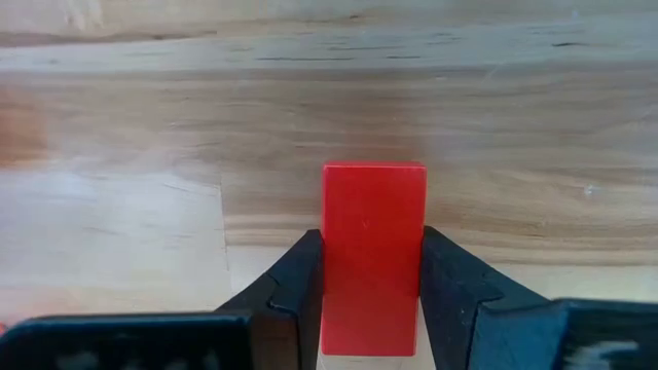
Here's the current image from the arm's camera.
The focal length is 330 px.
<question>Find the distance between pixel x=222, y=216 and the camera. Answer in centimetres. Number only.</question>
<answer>12.1</answer>
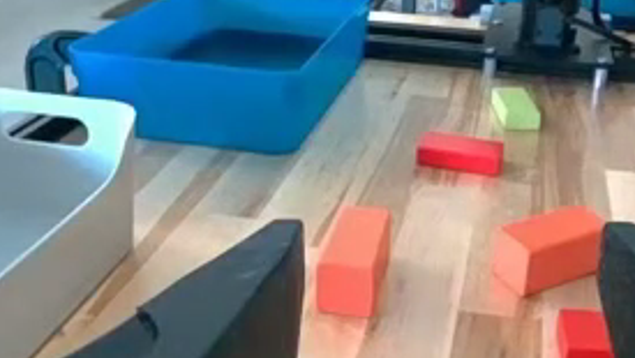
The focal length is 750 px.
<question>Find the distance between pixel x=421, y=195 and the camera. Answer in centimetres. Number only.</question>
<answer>50.4</answer>
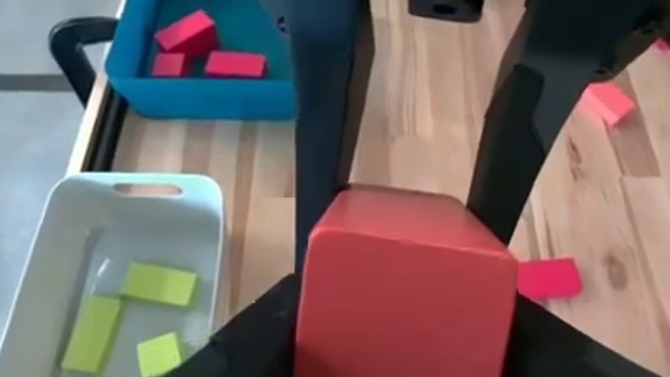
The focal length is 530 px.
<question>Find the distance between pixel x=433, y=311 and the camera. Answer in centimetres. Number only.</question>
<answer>7.6</answer>
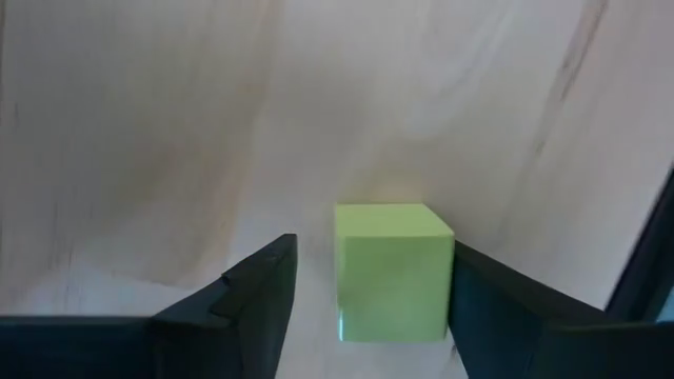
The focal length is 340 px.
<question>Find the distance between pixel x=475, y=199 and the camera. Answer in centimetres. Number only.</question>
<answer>11.6</answer>
